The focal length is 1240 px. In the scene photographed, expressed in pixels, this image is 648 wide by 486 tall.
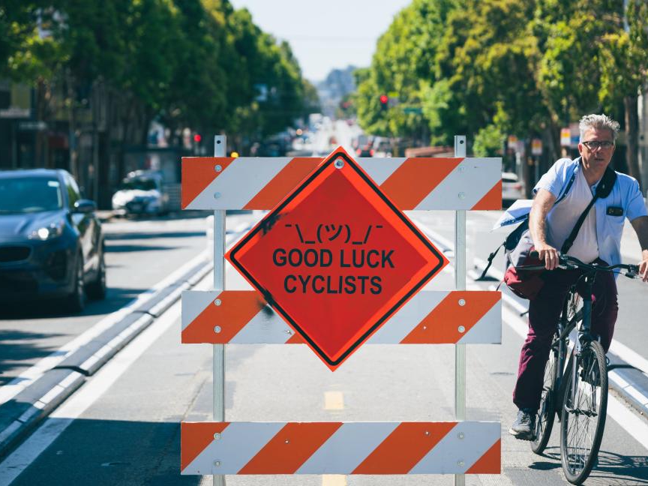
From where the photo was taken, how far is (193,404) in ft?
28.0

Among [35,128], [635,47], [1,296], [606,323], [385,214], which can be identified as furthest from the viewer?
[35,128]

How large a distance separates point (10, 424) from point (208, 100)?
62508 millimetres

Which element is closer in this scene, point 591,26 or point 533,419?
point 533,419

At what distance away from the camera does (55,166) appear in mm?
64625

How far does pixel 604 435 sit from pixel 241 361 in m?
4.13

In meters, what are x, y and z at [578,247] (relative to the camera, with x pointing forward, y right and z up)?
(6.47, 1.33, -0.02)

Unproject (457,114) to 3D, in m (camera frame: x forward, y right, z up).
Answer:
(69.75, 7.54, 7.24)

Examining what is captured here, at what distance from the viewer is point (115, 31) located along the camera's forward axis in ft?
147

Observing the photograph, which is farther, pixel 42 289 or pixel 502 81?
pixel 502 81

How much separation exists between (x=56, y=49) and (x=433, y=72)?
3448 centimetres

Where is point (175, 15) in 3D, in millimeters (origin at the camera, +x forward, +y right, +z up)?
(59313, -7091, 10896)

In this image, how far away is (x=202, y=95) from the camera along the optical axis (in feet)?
226

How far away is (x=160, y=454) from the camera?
696cm

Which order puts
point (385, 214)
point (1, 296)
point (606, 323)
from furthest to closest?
point (1, 296), point (606, 323), point (385, 214)

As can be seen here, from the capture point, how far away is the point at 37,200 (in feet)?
48.4

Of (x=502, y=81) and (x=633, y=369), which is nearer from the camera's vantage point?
(x=633, y=369)

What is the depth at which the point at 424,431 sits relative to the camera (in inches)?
205

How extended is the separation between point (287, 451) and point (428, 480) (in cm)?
142

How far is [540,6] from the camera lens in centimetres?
4222

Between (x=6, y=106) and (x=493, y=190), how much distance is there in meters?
51.0

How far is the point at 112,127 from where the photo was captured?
238 feet

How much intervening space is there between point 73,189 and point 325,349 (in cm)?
1083
